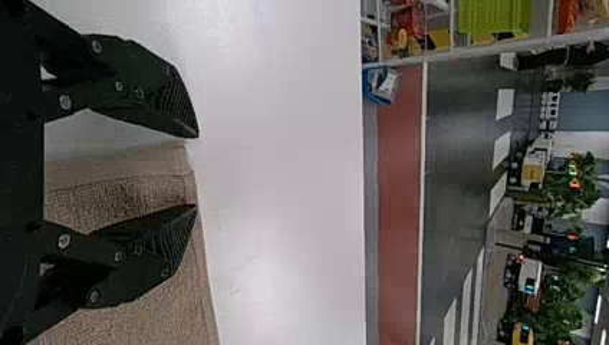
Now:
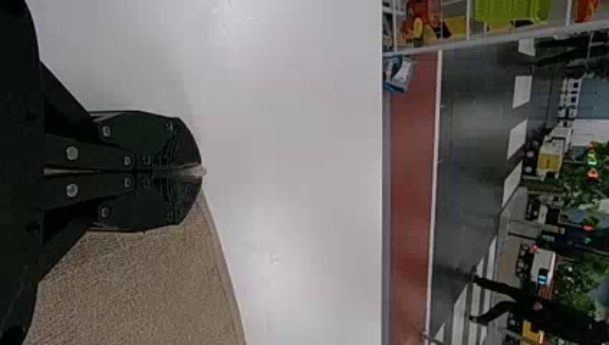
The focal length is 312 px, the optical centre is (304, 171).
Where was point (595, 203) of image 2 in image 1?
[577, 212]
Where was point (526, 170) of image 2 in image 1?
[511, 180]
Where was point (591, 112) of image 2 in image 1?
[570, 124]
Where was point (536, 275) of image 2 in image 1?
[523, 285]
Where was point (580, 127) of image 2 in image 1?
[561, 138]
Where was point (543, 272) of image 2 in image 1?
[530, 282]
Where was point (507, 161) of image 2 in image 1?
[492, 172]
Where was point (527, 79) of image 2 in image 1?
[510, 92]
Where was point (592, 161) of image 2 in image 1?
[573, 172]
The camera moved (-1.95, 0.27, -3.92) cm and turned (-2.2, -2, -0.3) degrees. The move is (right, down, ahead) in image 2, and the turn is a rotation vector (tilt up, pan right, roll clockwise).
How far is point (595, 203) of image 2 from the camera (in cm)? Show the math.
Same point in image 1: (577, 212)
Lens distortion: small
Corrected for the turn = (577, 212) rotated by (2.2, 2, 0.3) degrees = (595, 202)
Parallax in y = 202 - 203 = -1 px, too small to triangulate
Depth: about 689.3 cm
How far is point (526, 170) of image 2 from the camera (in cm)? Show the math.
Same point in image 1: (511, 180)
Lens distortion: small
Corrected for the turn = (511, 180) rotated by (2.2, 2, 0.3) degrees = (527, 169)
Parallax in x = 527 - 526 = 1 px, too small to triangulate
Depth: about 741.3 cm
